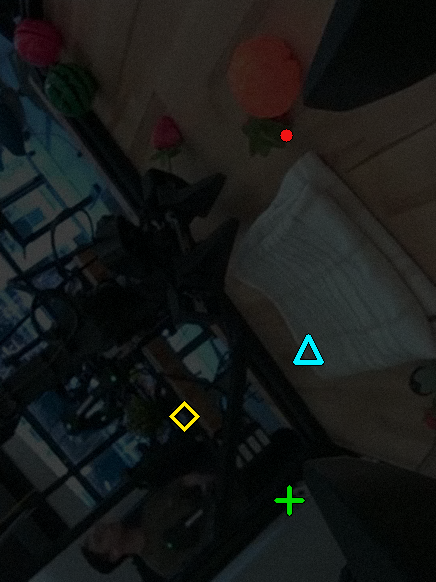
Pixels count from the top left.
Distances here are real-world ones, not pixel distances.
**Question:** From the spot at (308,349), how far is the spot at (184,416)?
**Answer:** My estimate is 154.8 centimeters.

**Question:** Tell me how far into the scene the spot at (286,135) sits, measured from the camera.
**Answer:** It's about 41.7 centimeters away.

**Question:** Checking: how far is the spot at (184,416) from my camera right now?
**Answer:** Roughly 205.0 centimeters.

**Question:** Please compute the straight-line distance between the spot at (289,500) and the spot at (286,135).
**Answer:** That's roughly 56.7 centimeters.

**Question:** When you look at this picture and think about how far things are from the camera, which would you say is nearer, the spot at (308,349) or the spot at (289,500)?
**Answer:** the spot at (308,349)

